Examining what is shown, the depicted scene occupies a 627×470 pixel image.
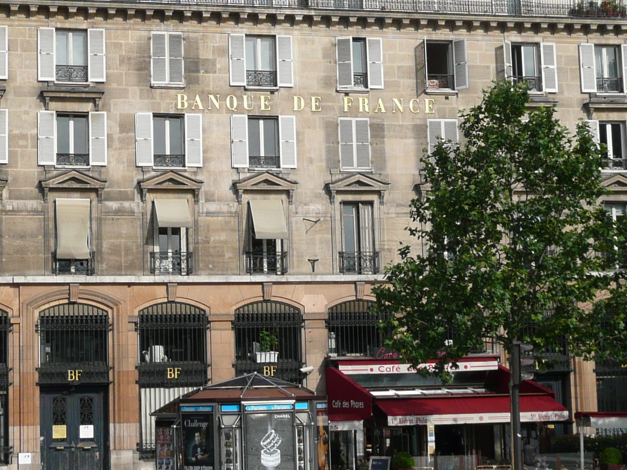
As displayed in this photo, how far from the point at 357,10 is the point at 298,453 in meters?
20.3

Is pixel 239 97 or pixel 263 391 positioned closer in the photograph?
pixel 263 391

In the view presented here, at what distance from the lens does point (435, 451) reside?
4239 cm

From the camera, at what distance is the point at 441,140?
3734 centimetres

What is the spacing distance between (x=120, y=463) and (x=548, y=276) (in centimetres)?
1738

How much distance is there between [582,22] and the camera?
162 feet

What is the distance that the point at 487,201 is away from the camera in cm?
3271

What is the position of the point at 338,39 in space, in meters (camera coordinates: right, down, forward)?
(0.84, -6.54, 47.31)

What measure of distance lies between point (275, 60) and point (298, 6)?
1.99m

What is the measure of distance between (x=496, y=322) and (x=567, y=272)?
193 centimetres

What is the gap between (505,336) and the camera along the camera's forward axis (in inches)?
1402

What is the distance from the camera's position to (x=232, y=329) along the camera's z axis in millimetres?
45245

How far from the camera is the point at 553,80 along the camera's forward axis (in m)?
49.2

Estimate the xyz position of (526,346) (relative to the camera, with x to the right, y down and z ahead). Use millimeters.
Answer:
(6531, 3397, 44255)

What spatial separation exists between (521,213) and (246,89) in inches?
629

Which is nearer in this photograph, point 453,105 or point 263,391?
point 263,391

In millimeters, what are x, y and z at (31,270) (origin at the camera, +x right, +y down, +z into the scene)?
(-8726, 1102, 43577)

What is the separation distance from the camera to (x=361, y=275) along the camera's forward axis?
4637 centimetres

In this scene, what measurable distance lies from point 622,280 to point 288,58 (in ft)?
48.4

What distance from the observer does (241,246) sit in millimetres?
45542

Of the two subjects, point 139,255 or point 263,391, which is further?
point 139,255
